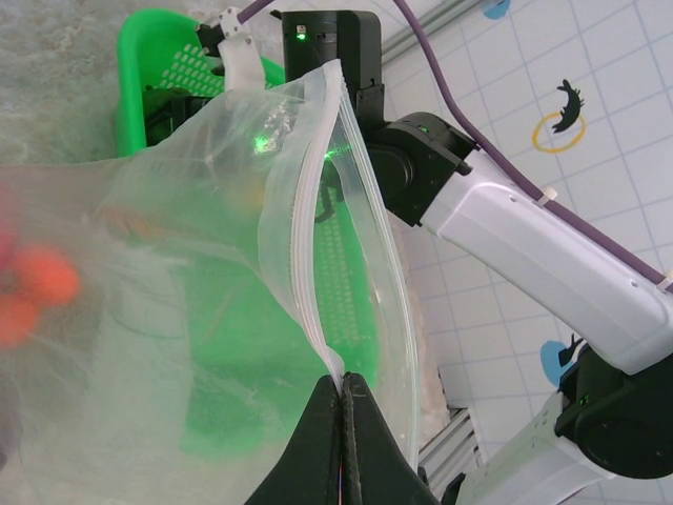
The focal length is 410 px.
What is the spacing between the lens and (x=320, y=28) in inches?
10.82

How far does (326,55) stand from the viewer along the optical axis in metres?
0.282

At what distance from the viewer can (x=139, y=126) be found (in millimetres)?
307

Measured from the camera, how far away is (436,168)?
27.5cm

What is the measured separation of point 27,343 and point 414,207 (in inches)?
11.48

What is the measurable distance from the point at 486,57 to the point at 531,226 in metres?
0.597

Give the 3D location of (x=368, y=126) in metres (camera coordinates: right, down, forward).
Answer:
(0.025, -0.095, 0.305)

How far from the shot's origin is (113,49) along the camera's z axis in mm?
416

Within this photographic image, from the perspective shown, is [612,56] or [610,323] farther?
[612,56]

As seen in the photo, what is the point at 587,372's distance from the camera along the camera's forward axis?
32.6 cm

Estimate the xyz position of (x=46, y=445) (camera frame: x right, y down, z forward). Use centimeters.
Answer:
(-20.1, 13.3, 28.4)

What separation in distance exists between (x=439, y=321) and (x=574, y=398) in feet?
1.611

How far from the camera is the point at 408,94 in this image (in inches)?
33.22

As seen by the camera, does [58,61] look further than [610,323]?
Yes

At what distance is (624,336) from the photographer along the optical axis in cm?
27.2

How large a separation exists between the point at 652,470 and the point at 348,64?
0.348 meters

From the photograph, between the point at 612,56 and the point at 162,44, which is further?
the point at 612,56
